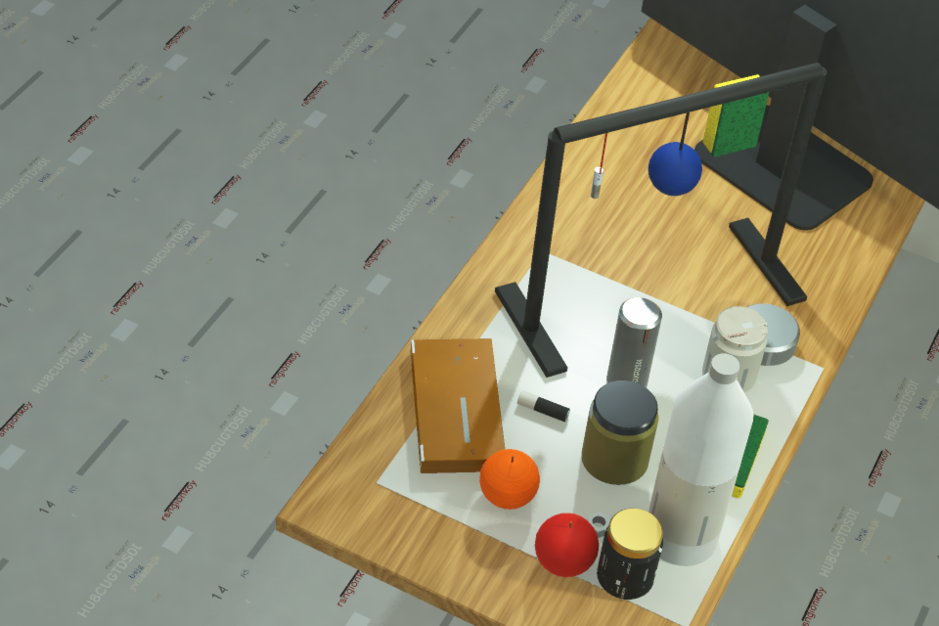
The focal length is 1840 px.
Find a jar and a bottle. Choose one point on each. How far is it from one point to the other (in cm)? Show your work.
Jar: pixel (620, 432), depth ≈ 215.2 cm
Bottle: pixel (700, 463), depth ≈ 201.1 cm
Difference across the image ≈ 8.0 cm
Depth difference = 215.2 − 201.1 = 14.1 cm
Straight-line distance = √(difference across the image² + depth difference²) = √(8.0² + 14.1²) = 16.2 cm
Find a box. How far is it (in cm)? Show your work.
Pixel: (456, 404)
Edges: (415, 408), (498, 401)
Apparent size = √((498 − 415)² + (408 − 401)²) = 83 px
Physical size ≈ 10.4 cm
Depth = focal length × physical size / apparent size = 1840 × 10.4 / 83 = 230.6 cm
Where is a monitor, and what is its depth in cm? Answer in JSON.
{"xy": [856, 100], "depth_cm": 245.9}
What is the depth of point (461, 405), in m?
2.262
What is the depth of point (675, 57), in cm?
279.0
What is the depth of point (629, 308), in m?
2.243
